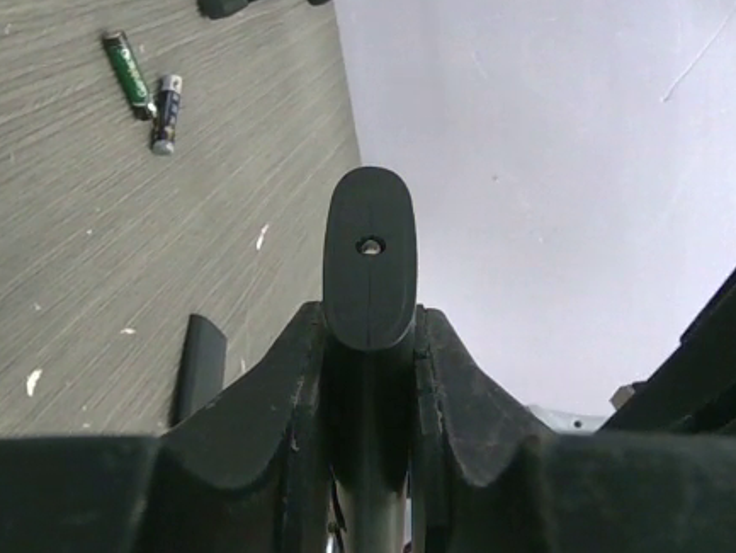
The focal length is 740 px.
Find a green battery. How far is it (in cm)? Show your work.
Position in the image: (116, 43)
Edge pixels: (112, 33), (147, 120)
Apparent size = √((147 − 112)² + (120 − 33)²) = 94 px
Actual size ≈ 4.3 cm
Distance = focal length × actual size ÷ apparent size = 740 × 4.3 ÷ 94 = 33.9 cm
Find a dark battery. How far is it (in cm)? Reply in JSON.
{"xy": [170, 82], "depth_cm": 37.2}
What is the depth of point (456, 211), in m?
0.803
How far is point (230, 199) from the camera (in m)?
0.446
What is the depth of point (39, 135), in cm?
28.3
